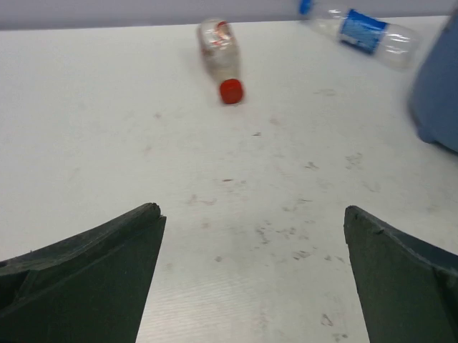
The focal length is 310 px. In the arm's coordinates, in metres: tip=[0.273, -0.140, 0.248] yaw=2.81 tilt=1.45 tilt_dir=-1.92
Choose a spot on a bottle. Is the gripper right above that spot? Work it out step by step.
Bottle: pixel (214, 32)
Where the gripper would land: (233, 303)
Gap right in the picture ≈ -0.057 m
Gap up in the picture ≈ 0.402 m
Picture right, in the arm's axes = (cos(yaw), sin(yaw)) = (cos(2.81), sin(2.81)) = (-0.946, 0.326)
Picture up, in the arm's axes = (-sin(yaw), cos(yaw)) = (-0.326, -0.946)
Move = gap right × picture right + gap up × picture up = -0.057 × (-0.946, 0.326) + 0.402 × (-0.326, -0.946) = (-0.077, -0.399) m
New position = tip + move = (0.273, -0.140) + (-0.077, -0.399) = (0.196, -0.539) m
Length of the move = √((-0.077)² + (-0.399)²) = 0.406 m
Lined up (within 0.02 m)? 0.406 ≥ 0.02, so no
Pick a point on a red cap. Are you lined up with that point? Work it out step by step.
Red cap: pixel (231, 88)
Where the gripper would land: (233, 303)
Gap right in the picture ≈ -0.022 m
Gap up in the picture ≈ 0.300 m
Picture right, in the arm's axes = (cos(yaw), sin(yaw)) = (cos(2.81), sin(2.81)) = (-0.946, 0.326)
Picture up, in the arm's axes = (-sin(yaw), cos(yaw)) = (-0.326, -0.946)
Move = gap right × picture right + gap up × picture up = -0.022 × (-0.946, 0.326) + 0.300 × (-0.326, -0.946) = (-0.077, -0.291) m
New position = tip + move = (0.273, -0.140) + (-0.077, -0.291) = (0.196, -0.431) m
Length of the move = √((-0.077)² + (-0.291)²) = 0.301 m
Lined up (within 0.02 m)? 0.301 ≥ 0.02, so no
